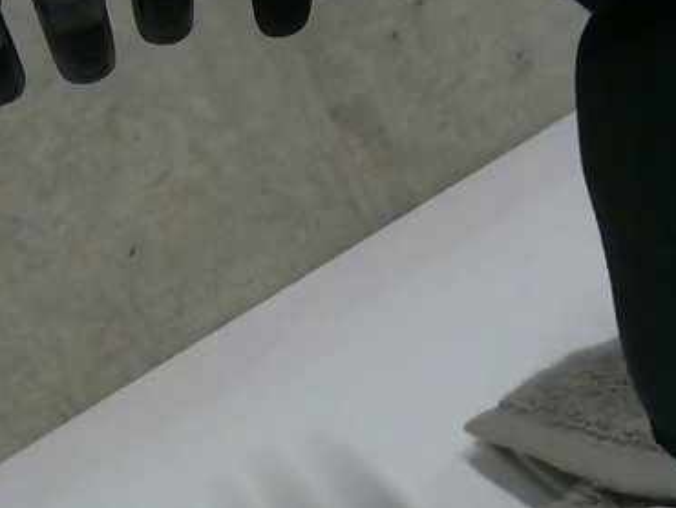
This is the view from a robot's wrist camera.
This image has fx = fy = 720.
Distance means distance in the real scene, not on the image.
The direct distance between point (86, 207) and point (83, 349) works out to 12.5 centimetres.
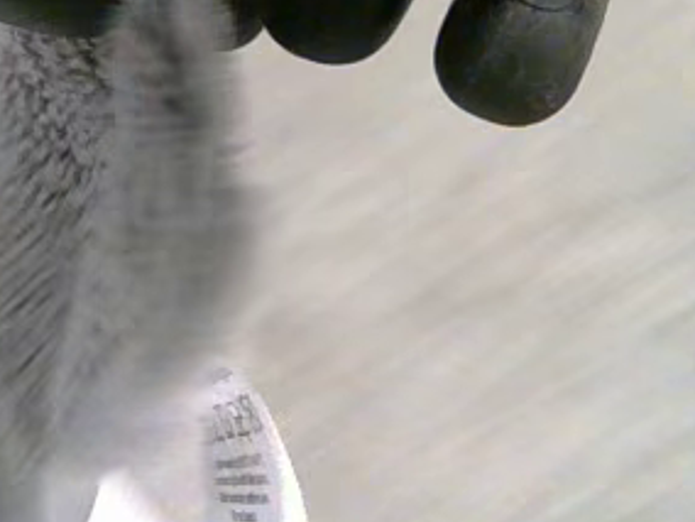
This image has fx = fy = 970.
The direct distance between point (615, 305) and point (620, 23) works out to 16.5 centimetres.
